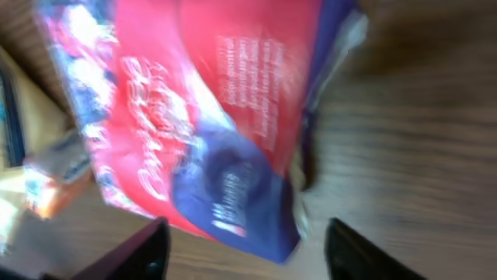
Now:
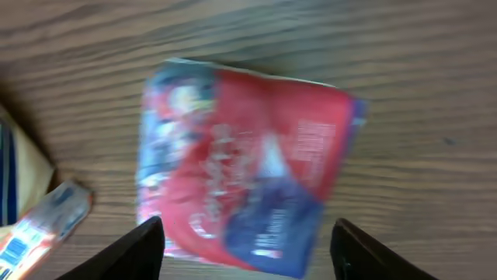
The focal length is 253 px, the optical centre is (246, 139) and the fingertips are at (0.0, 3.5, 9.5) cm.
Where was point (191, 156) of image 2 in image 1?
[113, 102]
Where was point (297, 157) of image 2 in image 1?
[231, 99]
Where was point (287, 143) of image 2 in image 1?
[215, 77]
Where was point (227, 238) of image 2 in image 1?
[176, 200]
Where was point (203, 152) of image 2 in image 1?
[122, 97]
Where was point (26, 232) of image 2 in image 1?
[29, 173]
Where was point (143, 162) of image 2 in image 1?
[78, 110]
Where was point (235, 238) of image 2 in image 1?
[187, 202]
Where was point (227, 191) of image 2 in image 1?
[162, 145]
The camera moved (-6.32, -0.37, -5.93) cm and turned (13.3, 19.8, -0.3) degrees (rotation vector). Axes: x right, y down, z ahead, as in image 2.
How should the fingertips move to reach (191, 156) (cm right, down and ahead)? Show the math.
In image 1: (113, 102)
Lens distortion: small
Corrected for the turn = (113, 102) rotated by (-13.3, -19.8, 0.3) degrees = (-28, 158)
Shift in x = -28 - 191 = -219 px
Pixels from centre = -28 - 246 = -274 px
Depth = (focal length × move right - pixels from centre × move ahead) / shift = (253 × (-6.32) - (-274) × (-5.93)) / (-219) = (-1598.96 - 1624.82) / (-219) = -3223.78 / (-219) = 14.7 cm
Right of the camera = (x - centre x) × depth / focal length = (191 - 246) × 14.7 / 253 = -3.2 cm
Down from the camera = (y - centre y) × depth / focal length = (156 - 139) × 14.7 / 253 = 1.0 cm
Offset = (right, down, depth) - fingertips = (-3.2, 1.0, 14.7) - (0.0, 3.5, 9.5) = (-3.2, -2.5, 5.2) cm
Between the fingers? no
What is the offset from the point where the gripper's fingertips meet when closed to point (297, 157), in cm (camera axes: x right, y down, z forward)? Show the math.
In image 1: (231, 99)
Lens distortion: small
Corrected for the turn = (231, 99) rotated by (-13.3, -19.8, 0.3) degrees = (138, 157)
Shift in x = 138 - 297 = -159 px
Pixels from centre = 138 - 246 = -108 px
Depth = (focal length × move right - pixels from centre × move ahead) / shift = (253 × (-6.32) - (-108) × (-5.93)) / (-159) = (-1598.96 - 640.44) / (-159) = -2239.4 / (-159) = 14.1 cm
Right of the camera = (x - centre x) × depth / focal length = (297 - 246) × 14.1 / 253 = 2.8 cm
Down from the camera = (y - centre y) × depth / focal length = (157 - 139) × 14.1 / 253 = 1.0 cm
Offset = (right, down, depth) - fingertips = (2.8, 1.0, 14.1) - (0.0, 3.5, 9.5) = (2.8, -2.5, 4.6) cm
Between the fingers? no
